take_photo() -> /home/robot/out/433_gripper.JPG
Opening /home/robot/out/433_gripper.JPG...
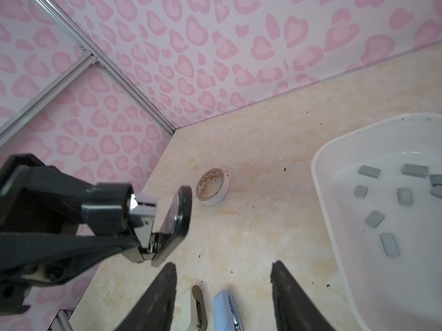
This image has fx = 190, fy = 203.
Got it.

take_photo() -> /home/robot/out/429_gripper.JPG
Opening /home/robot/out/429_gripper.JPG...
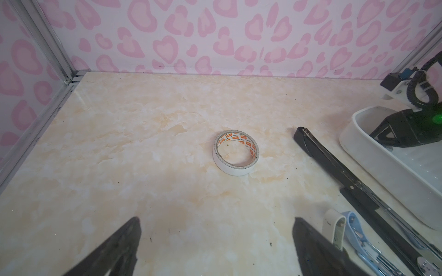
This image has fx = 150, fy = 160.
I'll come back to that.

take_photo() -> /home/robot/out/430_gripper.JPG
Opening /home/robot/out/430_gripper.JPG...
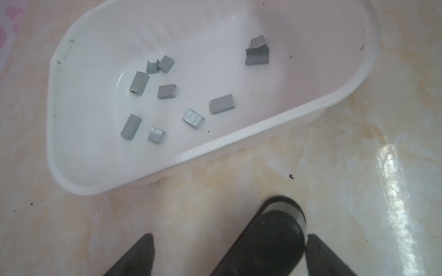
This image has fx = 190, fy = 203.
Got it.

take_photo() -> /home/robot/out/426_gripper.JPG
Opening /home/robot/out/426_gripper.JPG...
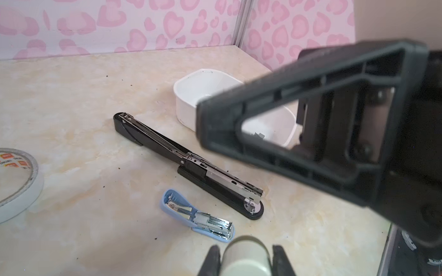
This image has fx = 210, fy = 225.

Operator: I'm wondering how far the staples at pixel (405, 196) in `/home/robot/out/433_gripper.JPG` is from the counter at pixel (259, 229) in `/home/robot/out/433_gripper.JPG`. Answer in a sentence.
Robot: The estimated distance from the staples at pixel (405, 196) in `/home/robot/out/433_gripper.JPG` to the counter at pixel (259, 229) in `/home/robot/out/433_gripper.JPG` is 21.2 cm.
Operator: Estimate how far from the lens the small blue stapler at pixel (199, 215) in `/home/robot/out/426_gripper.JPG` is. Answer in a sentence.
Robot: The camera's distance to the small blue stapler at pixel (199, 215) in `/home/robot/out/426_gripper.JPG` comes out to 30.3 cm.
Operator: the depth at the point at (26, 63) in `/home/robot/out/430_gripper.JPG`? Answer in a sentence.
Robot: The camera's distance to the point at (26, 63) in `/home/robot/out/430_gripper.JPG` comes out to 30.5 cm.
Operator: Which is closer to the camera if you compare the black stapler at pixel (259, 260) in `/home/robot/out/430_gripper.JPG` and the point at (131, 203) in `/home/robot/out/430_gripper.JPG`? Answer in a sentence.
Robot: Weighing the black stapler at pixel (259, 260) in `/home/robot/out/430_gripper.JPG` against the point at (131, 203) in `/home/robot/out/430_gripper.JPG` for camera distance, the nearer is the black stapler at pixel (259, 260) in `/home/robot/out/430_gripper.JPG`.
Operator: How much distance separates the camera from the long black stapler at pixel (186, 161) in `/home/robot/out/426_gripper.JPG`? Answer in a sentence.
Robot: The range from the camera to the long black stapler at pixel (186, 161) in `/home/robot/out/426_gripper.JPG` is 35.1 cm.
